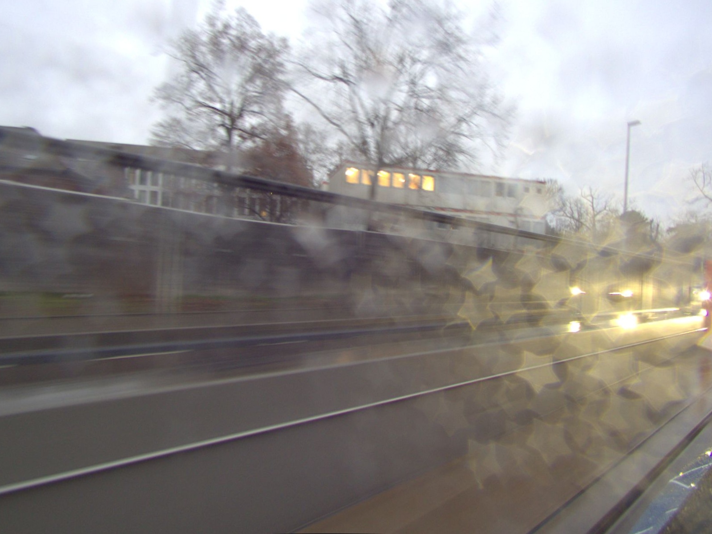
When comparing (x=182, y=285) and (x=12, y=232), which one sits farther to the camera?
(x=182, y=285)

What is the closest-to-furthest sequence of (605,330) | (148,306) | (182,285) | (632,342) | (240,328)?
(605,330), (632,342), (240,328), (148,306), (182,285)

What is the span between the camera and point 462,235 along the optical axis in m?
34.9

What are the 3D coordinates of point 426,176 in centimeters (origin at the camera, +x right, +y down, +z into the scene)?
(567, -703, 3614)

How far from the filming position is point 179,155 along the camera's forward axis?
867 centimetres

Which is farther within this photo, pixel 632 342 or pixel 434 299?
pixel 434 299

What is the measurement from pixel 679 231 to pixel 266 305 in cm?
7472

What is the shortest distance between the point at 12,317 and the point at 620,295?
9.47 m

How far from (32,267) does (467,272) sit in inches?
601

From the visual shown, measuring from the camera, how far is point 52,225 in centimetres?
870

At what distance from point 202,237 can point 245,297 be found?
1863 millimetres

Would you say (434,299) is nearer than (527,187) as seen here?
Yes

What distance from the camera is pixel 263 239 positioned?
12183 mm

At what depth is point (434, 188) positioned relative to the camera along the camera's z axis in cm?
3425

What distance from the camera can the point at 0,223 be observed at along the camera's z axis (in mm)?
8116

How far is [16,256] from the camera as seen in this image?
8309 millimetres

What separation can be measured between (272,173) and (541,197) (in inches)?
878

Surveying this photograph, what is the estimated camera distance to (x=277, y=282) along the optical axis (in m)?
12.5

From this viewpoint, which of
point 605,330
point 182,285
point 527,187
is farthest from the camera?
point 527,187

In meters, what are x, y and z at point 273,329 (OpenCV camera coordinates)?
(-1.62, 1.18, 8.52)

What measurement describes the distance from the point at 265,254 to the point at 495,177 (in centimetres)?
2782

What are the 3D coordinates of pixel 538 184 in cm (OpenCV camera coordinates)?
(1477, -648, 3671)

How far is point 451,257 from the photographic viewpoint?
1820cm
